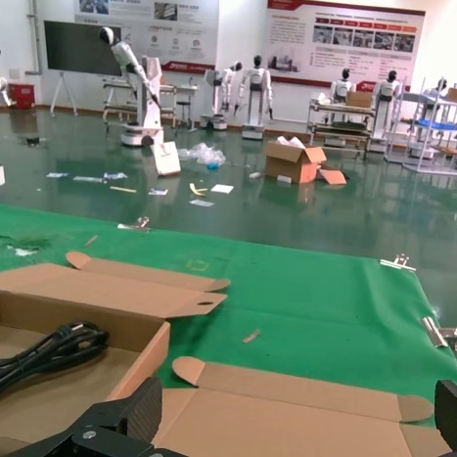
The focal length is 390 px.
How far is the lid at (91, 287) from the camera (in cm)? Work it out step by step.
Real span ≈ 32.1 cm
Opposite edges: (0, 272), (212, 309)
Apparent span = √((212 − 0)² + (309 − 272)²) = 215 px
Depth = focal length × real span / apparent span = 390 × 32.1 / 215 = 58.2 cm
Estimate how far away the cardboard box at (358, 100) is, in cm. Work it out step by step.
Real span ≈ 42.9 cm
Opposite edges: (346, 100), (372, 100)
Apparent span = 372 − 346 = 26 px
Depth = focal length × real span / apparent span = 390 × 42.9 / 26 = 643.5 cm
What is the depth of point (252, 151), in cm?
610.8
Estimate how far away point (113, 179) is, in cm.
396.8
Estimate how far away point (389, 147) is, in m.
6.573
